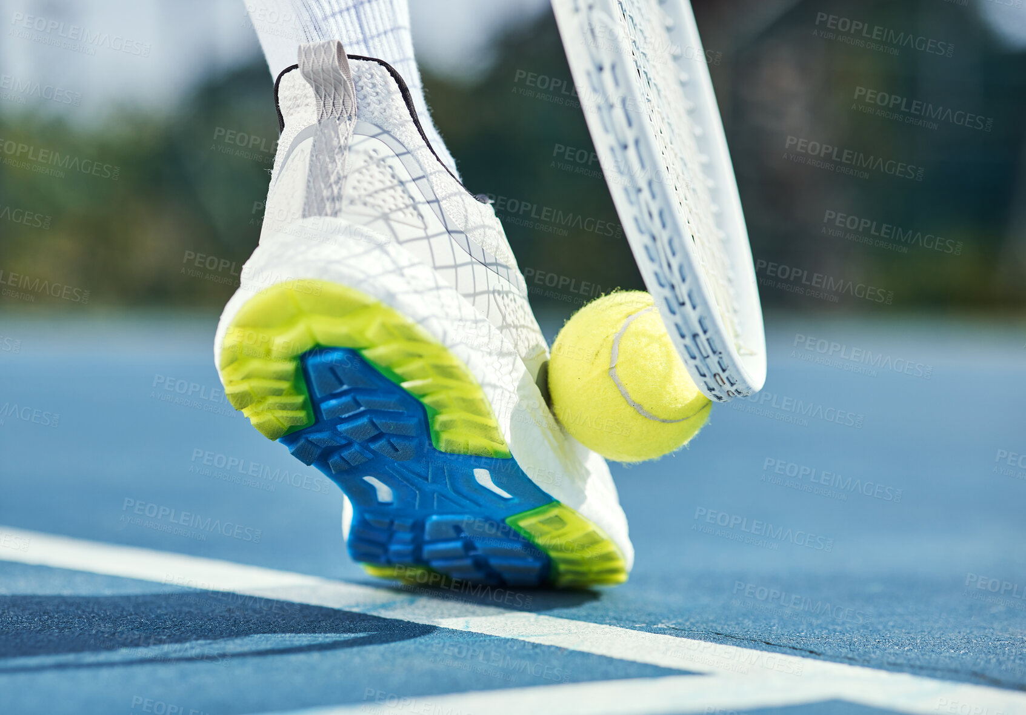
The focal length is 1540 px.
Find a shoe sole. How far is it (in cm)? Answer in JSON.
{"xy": [403, 443], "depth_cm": 59.5}
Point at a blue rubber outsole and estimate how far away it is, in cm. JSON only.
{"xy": [413, 479], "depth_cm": 61.9}
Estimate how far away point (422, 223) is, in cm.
61.2
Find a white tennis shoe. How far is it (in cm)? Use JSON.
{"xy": [407, 349], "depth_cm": 56.2}
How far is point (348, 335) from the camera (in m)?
0.557
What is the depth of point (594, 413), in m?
0.650
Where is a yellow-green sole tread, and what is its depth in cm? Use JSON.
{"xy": [413, 369], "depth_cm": 56.9}
